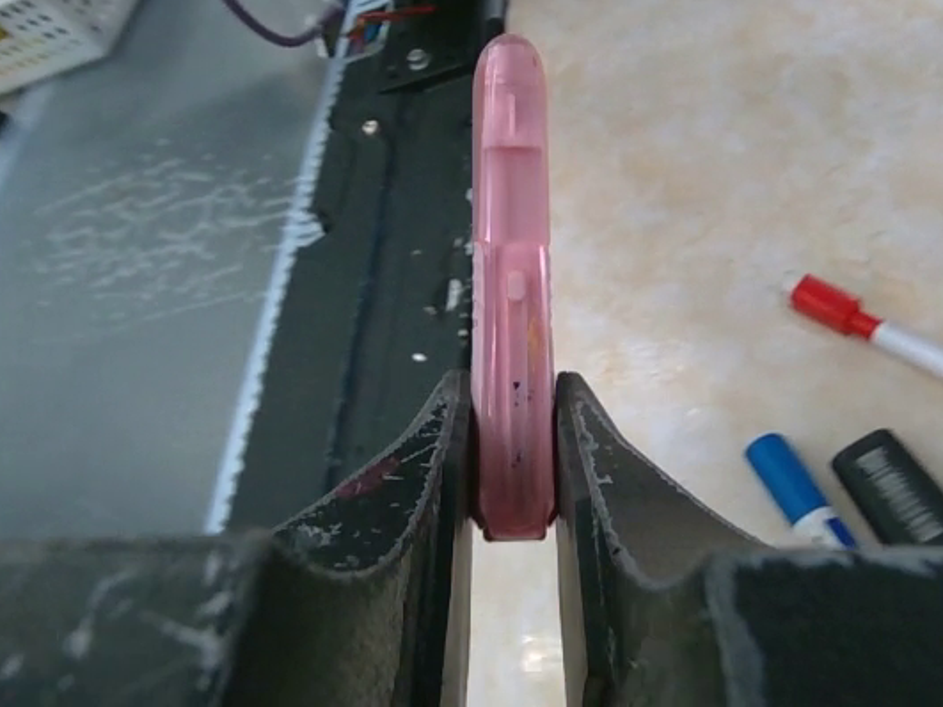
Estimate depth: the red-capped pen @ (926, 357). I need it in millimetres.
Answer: 265 mm
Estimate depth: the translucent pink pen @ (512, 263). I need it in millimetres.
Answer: 122 mm
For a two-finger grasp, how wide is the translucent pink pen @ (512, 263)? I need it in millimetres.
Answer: 12 mm
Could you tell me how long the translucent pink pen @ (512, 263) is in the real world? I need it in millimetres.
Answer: 82 mm
